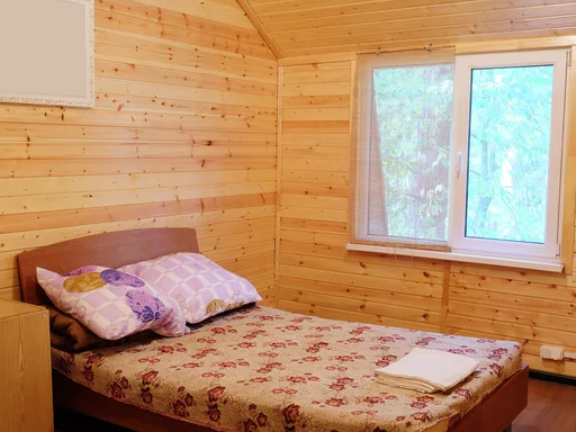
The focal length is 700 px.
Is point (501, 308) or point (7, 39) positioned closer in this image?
point (7, 39)

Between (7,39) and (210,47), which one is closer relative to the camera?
(7,39)

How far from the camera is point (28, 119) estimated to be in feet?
10.7

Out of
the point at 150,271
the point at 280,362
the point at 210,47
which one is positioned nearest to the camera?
the point at 280,362

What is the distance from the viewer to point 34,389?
113 inches

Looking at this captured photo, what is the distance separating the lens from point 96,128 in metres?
3.61

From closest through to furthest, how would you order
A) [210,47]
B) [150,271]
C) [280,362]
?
[280,362], [150,271], [210,47]

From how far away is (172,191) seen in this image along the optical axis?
408 centimetres

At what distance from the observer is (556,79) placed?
3.90 metres

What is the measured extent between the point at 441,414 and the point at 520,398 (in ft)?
2.92

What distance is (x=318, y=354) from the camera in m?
3.10

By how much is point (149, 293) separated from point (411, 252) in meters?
1.83

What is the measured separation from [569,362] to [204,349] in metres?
2.14

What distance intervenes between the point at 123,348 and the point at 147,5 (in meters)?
1.87

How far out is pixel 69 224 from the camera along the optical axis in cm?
350

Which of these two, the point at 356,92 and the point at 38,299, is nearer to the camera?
the point at 38,299

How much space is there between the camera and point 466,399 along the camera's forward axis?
2596mm

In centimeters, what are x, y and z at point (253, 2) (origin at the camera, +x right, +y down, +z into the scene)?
(-22, -134, 443)

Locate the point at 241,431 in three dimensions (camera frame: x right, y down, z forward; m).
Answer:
(-0.17, 0.79, 2.58)

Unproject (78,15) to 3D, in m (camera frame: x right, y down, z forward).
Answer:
(-1.02, -0.98, 3.43)

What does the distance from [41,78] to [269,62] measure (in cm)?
187

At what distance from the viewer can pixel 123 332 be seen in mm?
3039

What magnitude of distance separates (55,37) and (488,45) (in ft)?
7.80
